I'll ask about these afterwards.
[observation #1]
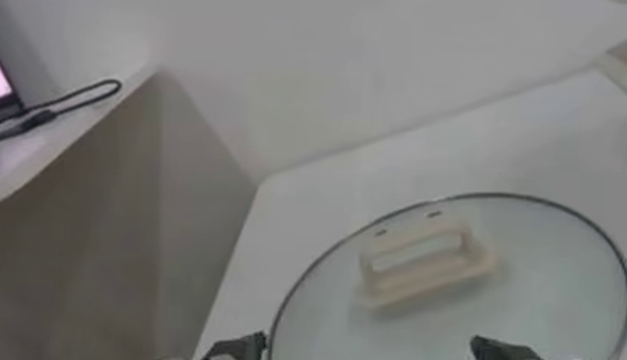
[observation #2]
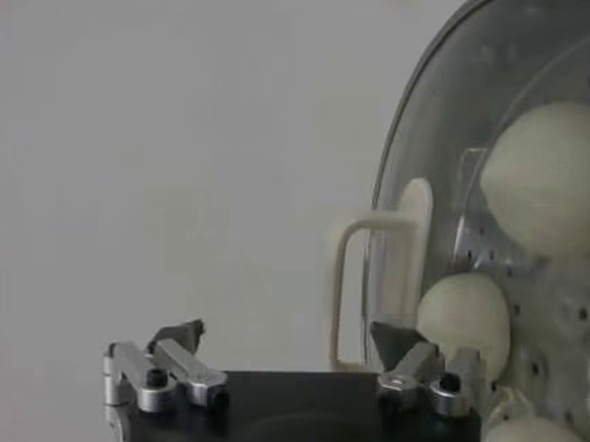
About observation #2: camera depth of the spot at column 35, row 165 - 514mm
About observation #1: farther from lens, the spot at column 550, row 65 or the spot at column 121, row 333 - the spot at column 121, row 333
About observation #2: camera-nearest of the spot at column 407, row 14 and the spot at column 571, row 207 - the spot at column 571, row 207
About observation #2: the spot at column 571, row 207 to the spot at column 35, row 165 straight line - 534mm
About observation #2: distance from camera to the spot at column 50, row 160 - 516mm
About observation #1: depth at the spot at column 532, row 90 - 646mm
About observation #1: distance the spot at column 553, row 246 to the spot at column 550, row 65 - 334mm
